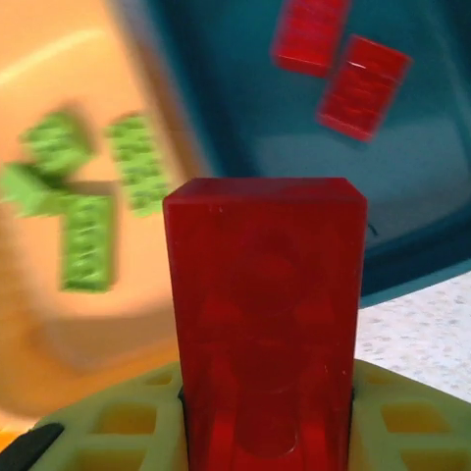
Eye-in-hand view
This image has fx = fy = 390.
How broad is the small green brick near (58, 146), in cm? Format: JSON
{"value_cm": 3.6}
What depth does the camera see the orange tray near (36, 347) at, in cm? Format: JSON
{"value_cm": 25.4}
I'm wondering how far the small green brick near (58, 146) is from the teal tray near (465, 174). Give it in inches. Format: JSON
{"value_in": 9.9}
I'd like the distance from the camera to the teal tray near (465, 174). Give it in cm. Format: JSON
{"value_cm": 22.5}
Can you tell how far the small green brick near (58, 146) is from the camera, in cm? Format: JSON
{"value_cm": 24.5}
